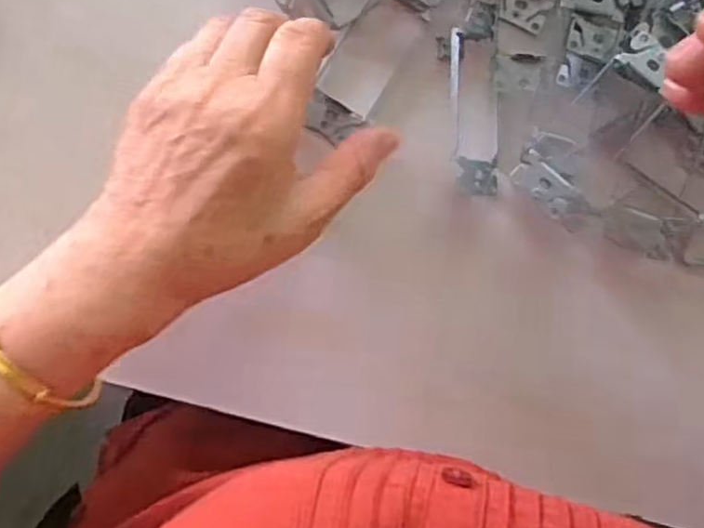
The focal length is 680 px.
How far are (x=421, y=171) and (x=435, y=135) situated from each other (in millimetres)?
22

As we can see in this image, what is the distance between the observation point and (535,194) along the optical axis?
0.348 metres

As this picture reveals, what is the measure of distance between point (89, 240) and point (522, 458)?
244 mm

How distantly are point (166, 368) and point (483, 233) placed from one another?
7.05 inches

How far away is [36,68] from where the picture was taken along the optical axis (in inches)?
14.42

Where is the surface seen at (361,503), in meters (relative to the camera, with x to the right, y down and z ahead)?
(0.005, 0.082, 0.263)

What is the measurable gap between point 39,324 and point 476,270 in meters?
0.210

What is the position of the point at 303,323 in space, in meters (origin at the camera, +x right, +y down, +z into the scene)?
(-0.024, 0.029, 0.386)

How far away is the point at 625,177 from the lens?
0.352 meters

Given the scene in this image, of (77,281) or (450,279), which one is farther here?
(450,279)

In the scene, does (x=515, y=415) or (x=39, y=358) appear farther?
(x=515, y=415)

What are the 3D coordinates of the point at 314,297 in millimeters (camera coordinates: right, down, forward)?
(-19, 15, 385)

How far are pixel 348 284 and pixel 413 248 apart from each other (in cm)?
4.1

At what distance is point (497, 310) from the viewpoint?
1.243 ft

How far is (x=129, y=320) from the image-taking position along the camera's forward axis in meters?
0.288

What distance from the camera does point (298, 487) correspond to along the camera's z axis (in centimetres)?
27.1

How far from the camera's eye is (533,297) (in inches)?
14.76

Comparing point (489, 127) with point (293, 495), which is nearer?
point (293, 495)

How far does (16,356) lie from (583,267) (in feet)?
0.884

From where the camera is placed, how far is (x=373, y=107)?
367 mm

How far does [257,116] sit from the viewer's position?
0.914ft
